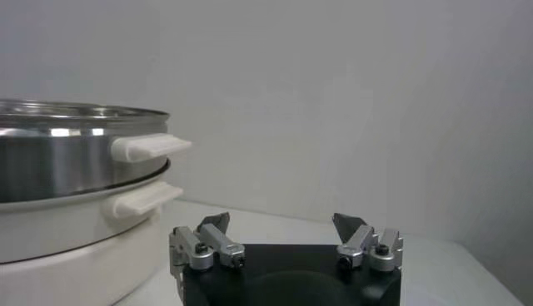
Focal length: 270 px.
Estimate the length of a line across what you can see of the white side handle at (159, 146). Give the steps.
Actual size ≈ 9.1 cm
Edges: (111, 151), (191, 143)
Size in the image = sqrt((191 - 111)^2 + (151 - 143)^2) = 80 px
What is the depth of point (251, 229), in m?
0.547
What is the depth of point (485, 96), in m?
0.499
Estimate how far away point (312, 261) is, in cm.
14.9
